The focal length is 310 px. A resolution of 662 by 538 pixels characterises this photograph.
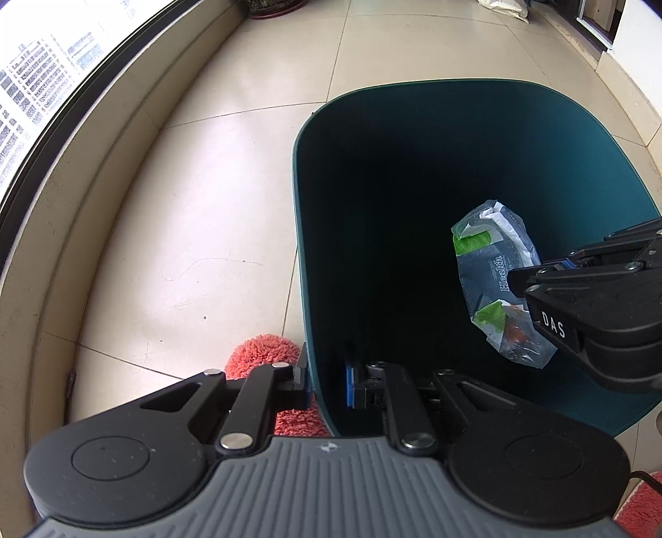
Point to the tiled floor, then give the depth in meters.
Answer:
(199, 199), 0.561 meters

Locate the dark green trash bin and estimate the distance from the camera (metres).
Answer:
(476,137), 0.200 metres

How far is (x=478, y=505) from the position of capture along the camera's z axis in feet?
0.13

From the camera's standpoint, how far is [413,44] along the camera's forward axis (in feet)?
2.14

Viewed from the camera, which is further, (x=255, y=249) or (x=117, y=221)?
(x=117, y=221)

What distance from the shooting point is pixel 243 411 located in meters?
0.07

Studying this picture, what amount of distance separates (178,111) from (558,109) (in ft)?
2.87

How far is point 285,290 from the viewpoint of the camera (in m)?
0.46

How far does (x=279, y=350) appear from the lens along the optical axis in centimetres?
37.6

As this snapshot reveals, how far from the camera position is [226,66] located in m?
0.76

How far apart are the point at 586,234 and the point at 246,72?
34.54 inches

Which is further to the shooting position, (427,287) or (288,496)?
(427,287)

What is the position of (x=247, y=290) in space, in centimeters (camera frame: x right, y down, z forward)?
(-12.7, 1.8, 47.4)

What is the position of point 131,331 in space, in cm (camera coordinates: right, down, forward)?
(-36.4, 9.6, 48.8)

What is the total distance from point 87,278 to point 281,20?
1.07 m

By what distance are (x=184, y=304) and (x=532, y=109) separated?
530mm

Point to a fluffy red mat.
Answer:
(265, 356)

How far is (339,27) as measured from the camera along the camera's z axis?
0.75 m

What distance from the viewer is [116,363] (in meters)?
0.47
